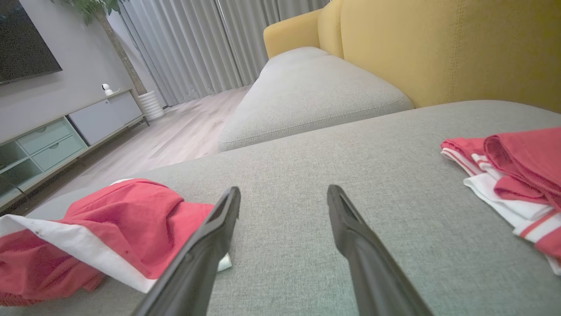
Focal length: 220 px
> distance camera the curtains at [197, 44]
around 128.2 in
> Relative to the camera, is the surface at [349, 59] nearer than the surface at [474, 272]?
no
> Tell me the distance from the viewpoint to the surface at [179, 77].
around 138.7 in
> Relative to the camera, is the surface at [290, 87] farther off than the surface at [143, 241]?
yes
> Where along the depth axis is the surface at [470, 21], counting from the camera?
around 15.0 in
> Along the viewing direction, how far away is the surface at [339, 20]?
around 52.7 in
